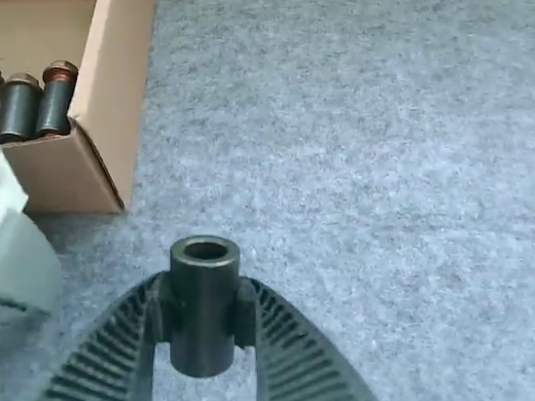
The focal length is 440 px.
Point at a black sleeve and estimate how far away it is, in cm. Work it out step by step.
Pixel: (204, 300)
Edges: (200, 378), (206, 235)
Apparent span = sqrt((206 - 200)^2 + (378 - 235)^2) = 143 px
Real span ≈ 4.0 cm
Distance from the camera = focal length * real span / apparent span = 440 * 4.0 / 143 = 12.3 cm
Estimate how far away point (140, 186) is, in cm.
21.6
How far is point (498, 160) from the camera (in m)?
0.22
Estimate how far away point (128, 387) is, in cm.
8.6
